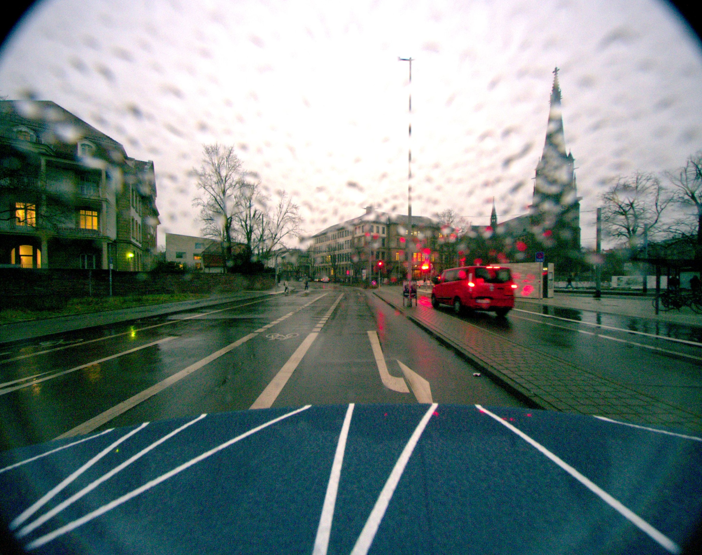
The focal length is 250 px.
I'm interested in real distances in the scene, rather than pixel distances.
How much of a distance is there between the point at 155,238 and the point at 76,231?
2592cm

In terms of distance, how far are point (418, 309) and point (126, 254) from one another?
37572 millimetres

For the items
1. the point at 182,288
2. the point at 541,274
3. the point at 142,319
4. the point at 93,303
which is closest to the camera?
the point at 142,319

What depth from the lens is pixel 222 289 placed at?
2948 centimetres

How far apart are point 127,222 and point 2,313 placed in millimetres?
27042

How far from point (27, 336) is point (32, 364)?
3.48 m

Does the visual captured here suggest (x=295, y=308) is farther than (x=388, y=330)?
Yes

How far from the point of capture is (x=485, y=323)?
873 centimetres

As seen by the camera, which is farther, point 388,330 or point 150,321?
point 150,321

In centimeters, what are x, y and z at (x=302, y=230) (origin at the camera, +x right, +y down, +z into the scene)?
(-738, -730, 3634)

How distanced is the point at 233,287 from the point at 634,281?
5137 cm

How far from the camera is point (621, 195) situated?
43.5 meters

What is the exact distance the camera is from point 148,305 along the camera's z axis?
1461 centimetres

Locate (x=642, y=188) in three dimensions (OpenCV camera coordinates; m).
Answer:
(51.42, -16.21, 43.78)

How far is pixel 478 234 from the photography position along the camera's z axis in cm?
7122

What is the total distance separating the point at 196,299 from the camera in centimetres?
1853

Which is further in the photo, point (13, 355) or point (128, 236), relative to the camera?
point (128, 236)

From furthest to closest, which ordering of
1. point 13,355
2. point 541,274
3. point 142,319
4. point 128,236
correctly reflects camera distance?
point 128,236
point 541,274
point 142,319
point 13,355

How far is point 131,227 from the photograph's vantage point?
1253 inches

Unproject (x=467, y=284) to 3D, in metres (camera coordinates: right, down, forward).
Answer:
(4.40, 0.15, 9.41)

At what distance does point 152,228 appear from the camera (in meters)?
47.4

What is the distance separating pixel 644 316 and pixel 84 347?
67.5 ft

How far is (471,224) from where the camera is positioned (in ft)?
215
